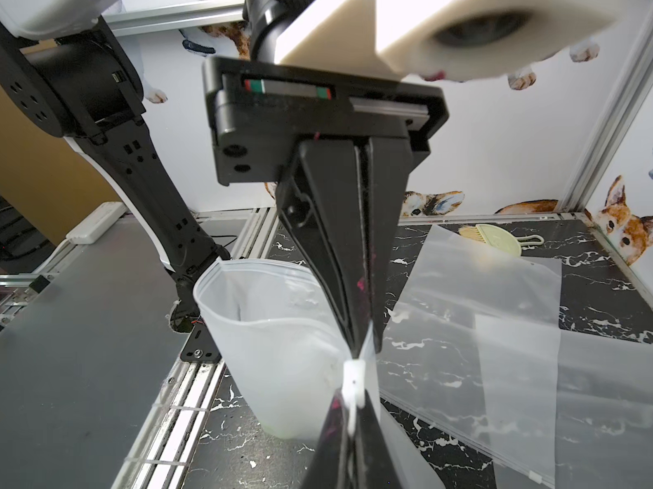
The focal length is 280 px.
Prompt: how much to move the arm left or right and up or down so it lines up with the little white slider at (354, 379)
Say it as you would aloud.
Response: Right: zero centimetres and up: one centimetre.

